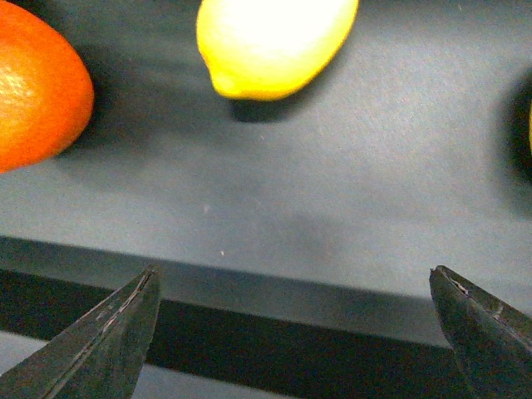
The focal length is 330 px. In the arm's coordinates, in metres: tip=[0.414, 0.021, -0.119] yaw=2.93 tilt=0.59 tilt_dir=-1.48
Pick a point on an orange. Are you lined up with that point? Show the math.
Orange: pixel (36, 83)
Where the gripper would land: (311, 246)
Error right in the picture: about -0.128 m
Error up in the picture: about 0.081 m
Picture right, in the arm's axes = (cos(yaw), sin(yaw)) = (cos(2.93), sin(2.93)) = (-0.978, 0.210)
Picture up, in the arm's axes = (-sin(yaw), cos(yaw)) = (-0.210, -0.978)
Move = error right * picture right + error up * picture up = -0.128 * (-0.978, 0.210) + 0.081 * (-0.210, -0.978) = (0.108, -0.106) m
Target = tip + move = (0.414, 0.021) + (0.108, -0.106) = (0.522, -0.085) m
Distance to move = sqrt(0.108^2 + (-0.106)^2) = 0.151 m
Lined up (within 0.02 m)? 0.151 >= 0.02, so no
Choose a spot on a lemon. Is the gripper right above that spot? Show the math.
Lemon: pixel (275, 41)
Where the gripper would land: (311, 246)
Error right in the picture: about -0.012 m
Error up in the picture: about 0.094 m
Picture right, in the arm's axes = (cos(yaw), sin(yaw)) = (cos(2.93), sin(2.93)) = (-0.978, 0.210)
Picture up, in the arm's axes = (-sin(yaw), cos(yaw)) = (-0.210, -0.978)
Move = error right * picture right + error up * picture up = -0.012 * (-0.978, 0.210) + 0.094 * (-0.210, -0.978) = (-0.008, -0.094) m
Target = tip + move = (0.414, 0.021) + (-0.008, -0.094) = (0.406, -0.073) m
Distance to move = sqrt((-0.008)^2 + (-0.094)^2) = 0.094 m
Lined up (within 0.02 m)? 0.094 >= 0.02, so no
